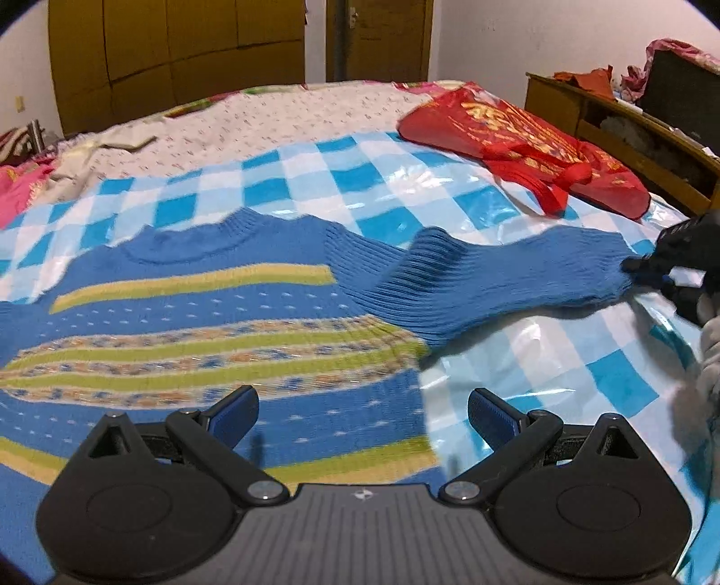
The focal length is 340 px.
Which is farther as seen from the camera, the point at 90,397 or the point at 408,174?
the point at 408,174

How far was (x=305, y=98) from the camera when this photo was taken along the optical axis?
764mm

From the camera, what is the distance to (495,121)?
0.474 meters

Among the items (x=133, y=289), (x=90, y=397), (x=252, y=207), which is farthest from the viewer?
(x=252, y=207)

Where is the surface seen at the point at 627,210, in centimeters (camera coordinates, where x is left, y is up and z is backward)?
(-37.3, 14.5, -34.8)

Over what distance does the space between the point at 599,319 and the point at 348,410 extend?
215 millimetres

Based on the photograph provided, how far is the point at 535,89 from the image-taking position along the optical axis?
1.113 m

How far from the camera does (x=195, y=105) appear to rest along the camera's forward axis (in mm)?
790

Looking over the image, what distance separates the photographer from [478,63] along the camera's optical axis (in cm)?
188.5

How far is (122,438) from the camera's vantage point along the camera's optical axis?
7.2cm

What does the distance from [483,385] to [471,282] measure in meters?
0.080

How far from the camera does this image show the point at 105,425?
0.072 metres

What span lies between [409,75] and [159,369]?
9.859 feet

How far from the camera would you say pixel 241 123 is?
1.962 ft

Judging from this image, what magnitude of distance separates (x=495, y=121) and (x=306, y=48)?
2112mm

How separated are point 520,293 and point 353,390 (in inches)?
5.49

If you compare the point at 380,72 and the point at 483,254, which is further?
the point at 380,72

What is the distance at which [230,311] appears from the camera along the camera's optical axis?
225 millimetres

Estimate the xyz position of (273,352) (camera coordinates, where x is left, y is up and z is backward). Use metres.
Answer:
(0.056, -0.024, -0.201)

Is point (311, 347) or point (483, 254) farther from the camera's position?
point (483, 254)

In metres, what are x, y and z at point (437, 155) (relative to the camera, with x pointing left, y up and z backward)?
(-0.096, 0.205, -0.397)

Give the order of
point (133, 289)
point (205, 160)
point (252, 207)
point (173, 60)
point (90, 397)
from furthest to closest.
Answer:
point (173, 60), point (205, 160), point (252, 207), point (133, 289), point (90, 397)

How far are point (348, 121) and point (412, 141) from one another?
192 mm
